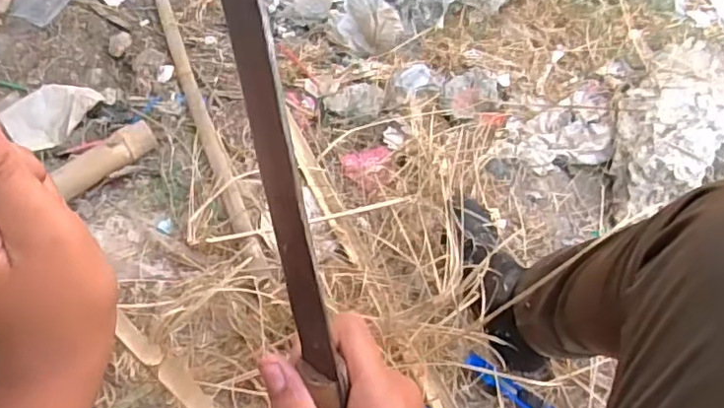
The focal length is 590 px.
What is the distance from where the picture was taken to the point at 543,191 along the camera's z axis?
91.9 centimetres

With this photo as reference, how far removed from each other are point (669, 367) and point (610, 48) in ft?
2.69

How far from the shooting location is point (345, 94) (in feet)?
3.19

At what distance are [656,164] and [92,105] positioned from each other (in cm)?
86.2

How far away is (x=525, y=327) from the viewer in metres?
0.69

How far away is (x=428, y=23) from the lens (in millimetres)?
1052

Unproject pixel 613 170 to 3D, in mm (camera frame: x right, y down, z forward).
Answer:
(384, -52, 910)

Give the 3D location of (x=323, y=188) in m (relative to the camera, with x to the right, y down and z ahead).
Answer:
(-0.059, -0.025, 0.901)

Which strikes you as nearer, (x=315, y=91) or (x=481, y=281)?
(x=481, y=281)

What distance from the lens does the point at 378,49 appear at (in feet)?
3.36

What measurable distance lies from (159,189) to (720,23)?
1038 millimetres

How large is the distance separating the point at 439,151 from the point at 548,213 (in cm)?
18.7

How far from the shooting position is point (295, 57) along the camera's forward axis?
40.65 inches

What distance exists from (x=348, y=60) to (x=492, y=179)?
33.4 centimetres

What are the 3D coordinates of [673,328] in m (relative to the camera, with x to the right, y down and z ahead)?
(0.191, 0.076, 0.374)

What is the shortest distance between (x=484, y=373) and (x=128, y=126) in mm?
623

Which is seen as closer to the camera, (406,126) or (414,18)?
(406,126)

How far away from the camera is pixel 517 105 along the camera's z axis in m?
1.00

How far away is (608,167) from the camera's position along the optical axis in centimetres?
92.9

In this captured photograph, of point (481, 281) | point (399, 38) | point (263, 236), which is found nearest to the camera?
point (481, 281)

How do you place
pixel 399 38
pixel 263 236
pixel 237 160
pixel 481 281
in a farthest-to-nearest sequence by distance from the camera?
pixel 399 38, pixel 237 160, pixel 263 236, pixel 481 281

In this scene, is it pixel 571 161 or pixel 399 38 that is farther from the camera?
pixel 399 38

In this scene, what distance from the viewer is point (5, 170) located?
0.798 ft
